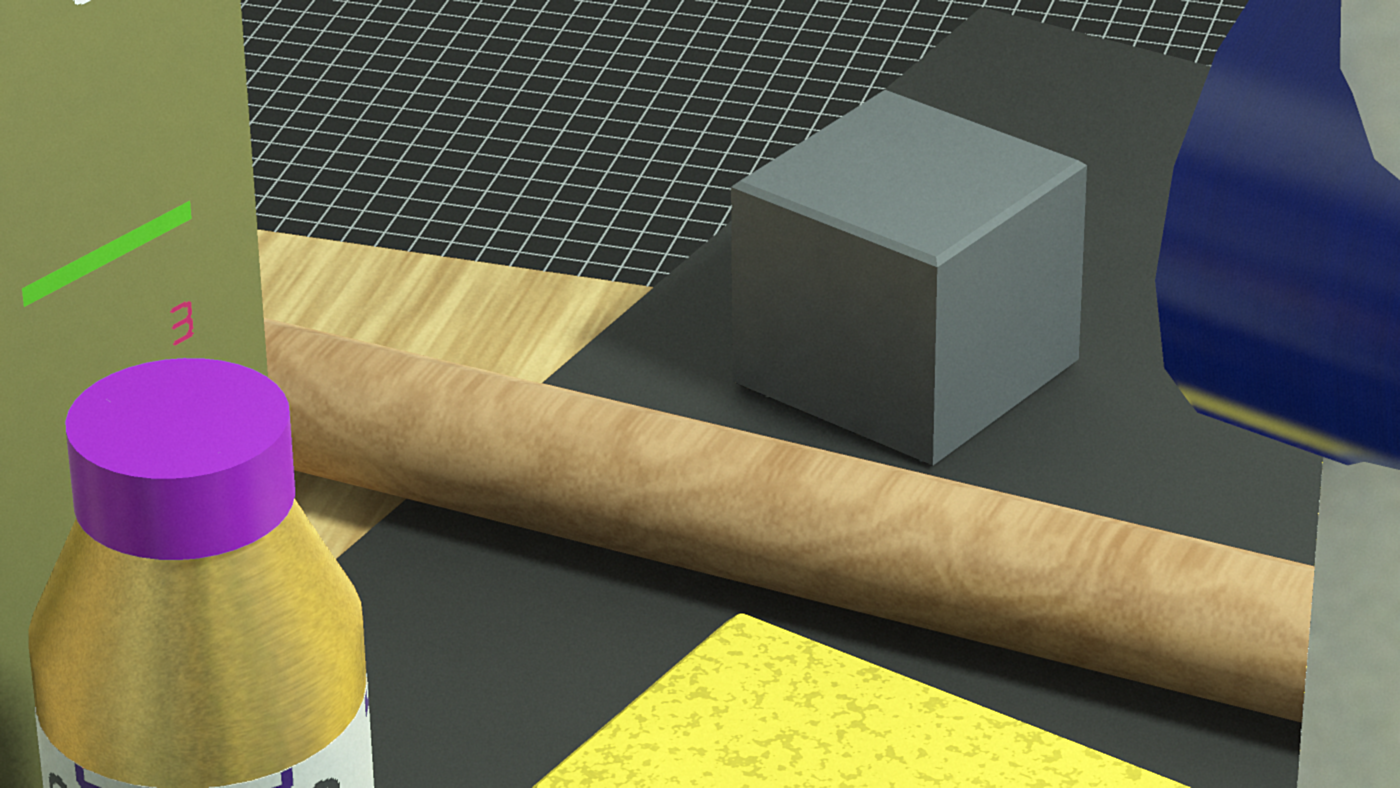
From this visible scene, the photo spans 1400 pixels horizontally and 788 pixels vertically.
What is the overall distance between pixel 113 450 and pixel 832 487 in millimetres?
178

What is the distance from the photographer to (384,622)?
74.5 centimetres

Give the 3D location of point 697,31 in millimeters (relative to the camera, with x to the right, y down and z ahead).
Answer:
(-2, -231, 2816)

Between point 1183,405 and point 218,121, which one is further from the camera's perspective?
point 1183,405

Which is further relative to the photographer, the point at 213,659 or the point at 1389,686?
the point at 213,659

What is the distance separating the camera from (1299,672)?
0.70 meters

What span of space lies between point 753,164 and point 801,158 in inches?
74.07

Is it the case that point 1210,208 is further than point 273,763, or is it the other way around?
point 273,763

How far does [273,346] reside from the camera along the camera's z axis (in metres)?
0.77

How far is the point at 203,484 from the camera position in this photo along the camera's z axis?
22.94 inches

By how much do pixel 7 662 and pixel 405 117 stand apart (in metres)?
2.08

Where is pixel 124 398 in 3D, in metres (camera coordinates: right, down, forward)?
(-0.078, 0.001, 0.598)

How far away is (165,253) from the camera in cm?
64.9

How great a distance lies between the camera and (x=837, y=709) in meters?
0.67

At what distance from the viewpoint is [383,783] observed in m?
0.71

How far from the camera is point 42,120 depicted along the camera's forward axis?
2.032 feet

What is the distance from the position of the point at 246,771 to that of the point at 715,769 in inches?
3.50
